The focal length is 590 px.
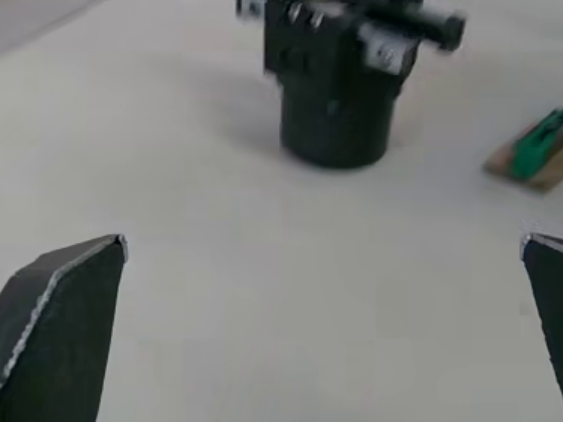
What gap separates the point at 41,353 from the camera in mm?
68

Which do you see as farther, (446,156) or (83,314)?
(446,156)

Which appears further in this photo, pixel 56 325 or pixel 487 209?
pixel 487 209

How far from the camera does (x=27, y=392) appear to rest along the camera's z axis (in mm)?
64

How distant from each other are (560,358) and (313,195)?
6.29 inches

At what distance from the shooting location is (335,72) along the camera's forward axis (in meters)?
0.22

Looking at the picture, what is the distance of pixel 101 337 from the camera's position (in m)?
0.09

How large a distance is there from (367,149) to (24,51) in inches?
8.38

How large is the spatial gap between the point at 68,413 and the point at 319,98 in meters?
0.17

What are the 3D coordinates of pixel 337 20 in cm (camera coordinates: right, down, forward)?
(1.9, -6.7, 20.9)

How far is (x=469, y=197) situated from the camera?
0.803 feet

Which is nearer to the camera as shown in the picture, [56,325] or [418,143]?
[56,325]

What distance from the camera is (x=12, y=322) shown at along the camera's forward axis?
6.7 cm

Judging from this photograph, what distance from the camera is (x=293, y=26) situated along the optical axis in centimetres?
21.9

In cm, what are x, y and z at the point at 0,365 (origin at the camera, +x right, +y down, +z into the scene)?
(-2.9, 1.6, 6.1)

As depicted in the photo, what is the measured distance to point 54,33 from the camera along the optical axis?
354 mm

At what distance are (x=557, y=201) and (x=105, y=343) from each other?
0.21 m

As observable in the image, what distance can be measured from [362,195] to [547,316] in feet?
0.50

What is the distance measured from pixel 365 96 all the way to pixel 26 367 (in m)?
0.19

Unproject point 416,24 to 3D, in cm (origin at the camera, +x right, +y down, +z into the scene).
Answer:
(4.9, -6.8, 21.7)

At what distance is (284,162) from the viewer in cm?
26.0
